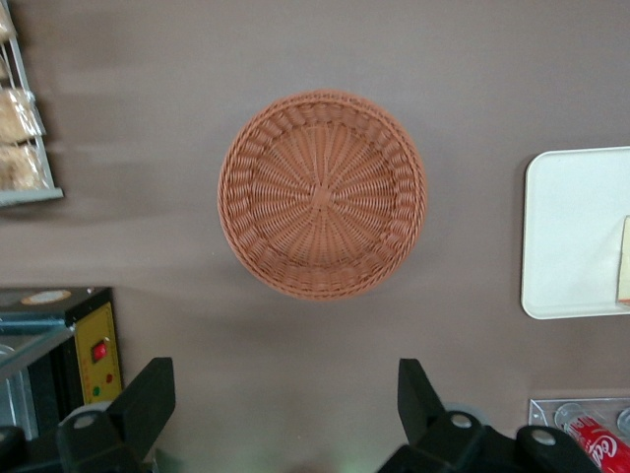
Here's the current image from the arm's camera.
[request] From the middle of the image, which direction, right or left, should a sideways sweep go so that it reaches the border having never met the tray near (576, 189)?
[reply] Left
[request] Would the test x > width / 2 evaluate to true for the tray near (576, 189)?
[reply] Yes
